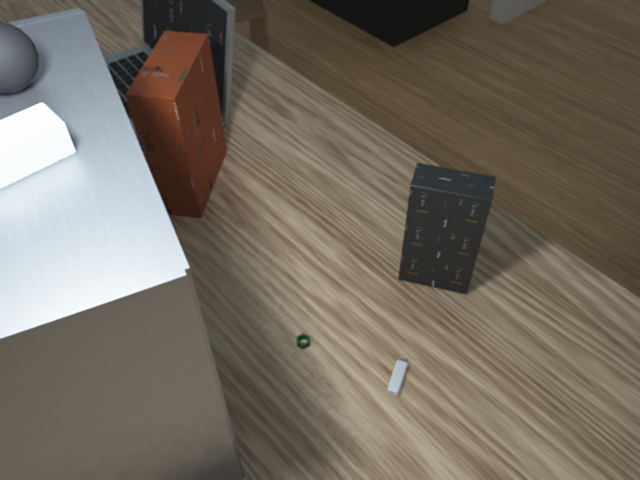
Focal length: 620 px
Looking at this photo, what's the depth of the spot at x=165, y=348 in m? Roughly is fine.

0.43

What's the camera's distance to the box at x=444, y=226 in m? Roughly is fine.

0.72

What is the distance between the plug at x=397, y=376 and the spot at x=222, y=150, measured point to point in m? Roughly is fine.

0.47

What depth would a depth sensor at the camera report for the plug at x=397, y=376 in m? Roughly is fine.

0.71

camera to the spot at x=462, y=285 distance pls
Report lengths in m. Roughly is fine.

0.79

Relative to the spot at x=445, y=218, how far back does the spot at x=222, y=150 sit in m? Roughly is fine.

0.26

